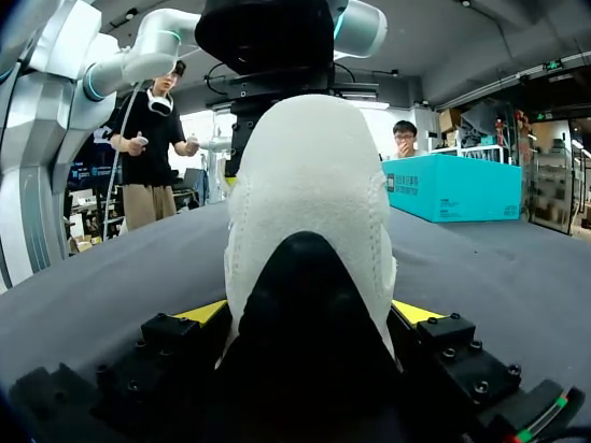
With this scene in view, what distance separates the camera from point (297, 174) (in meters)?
0.080

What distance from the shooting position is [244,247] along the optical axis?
0.268 feet

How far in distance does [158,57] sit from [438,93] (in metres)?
5.085

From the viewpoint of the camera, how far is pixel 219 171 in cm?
213.9

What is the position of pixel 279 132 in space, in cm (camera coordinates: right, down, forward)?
(-0.7, -3.6, 8.6)

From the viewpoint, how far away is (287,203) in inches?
3.10

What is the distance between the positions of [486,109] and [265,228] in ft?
12.521

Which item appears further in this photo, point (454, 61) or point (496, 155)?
point (454, 61)

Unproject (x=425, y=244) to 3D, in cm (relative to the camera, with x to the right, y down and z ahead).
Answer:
(17.6, 3.2, 27.0)

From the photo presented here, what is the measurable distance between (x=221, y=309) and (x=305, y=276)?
0.052 metres

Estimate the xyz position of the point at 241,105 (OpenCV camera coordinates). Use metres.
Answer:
(-0.041, -0.087, 0.151)

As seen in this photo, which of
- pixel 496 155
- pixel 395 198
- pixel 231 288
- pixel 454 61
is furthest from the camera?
pixel 454 61

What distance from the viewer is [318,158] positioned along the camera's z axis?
81 millimetres

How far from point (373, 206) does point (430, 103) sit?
5696mm

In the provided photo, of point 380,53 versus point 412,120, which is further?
point 412,120

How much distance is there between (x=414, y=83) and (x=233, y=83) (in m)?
5.794

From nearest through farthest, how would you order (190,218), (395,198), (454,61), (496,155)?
(190,218) < (395,198) < (496,155) < (454,61)

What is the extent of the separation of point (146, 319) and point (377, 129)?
5.256m

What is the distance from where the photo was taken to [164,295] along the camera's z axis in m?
0.165

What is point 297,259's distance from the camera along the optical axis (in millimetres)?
72

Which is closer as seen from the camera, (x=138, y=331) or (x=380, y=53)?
(x=138, y=331)

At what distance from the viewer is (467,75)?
2.429 meters

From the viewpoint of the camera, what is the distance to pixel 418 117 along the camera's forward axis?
4.290 metres
